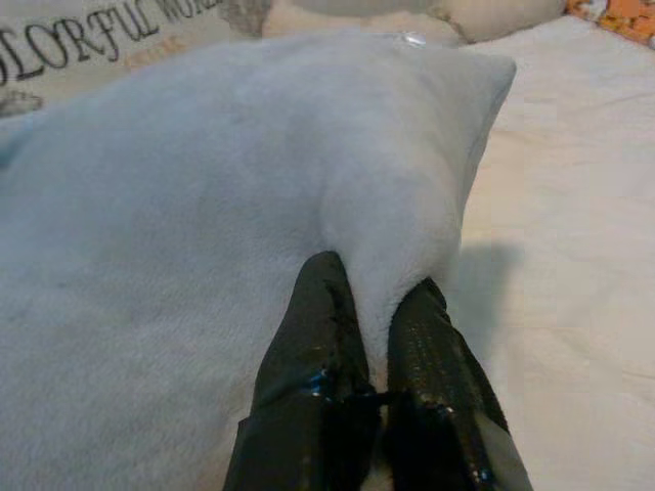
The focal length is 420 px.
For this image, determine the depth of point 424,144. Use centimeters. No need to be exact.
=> 11 centimeters.
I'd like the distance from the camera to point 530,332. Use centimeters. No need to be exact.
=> 30 centimeters.
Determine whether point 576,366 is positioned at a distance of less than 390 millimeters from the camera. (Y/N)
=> Y.
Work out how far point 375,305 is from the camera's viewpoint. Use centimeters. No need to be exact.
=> 7 centimeters.
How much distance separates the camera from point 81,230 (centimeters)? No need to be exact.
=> 12 centimeters.
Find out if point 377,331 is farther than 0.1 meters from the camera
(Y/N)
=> N.
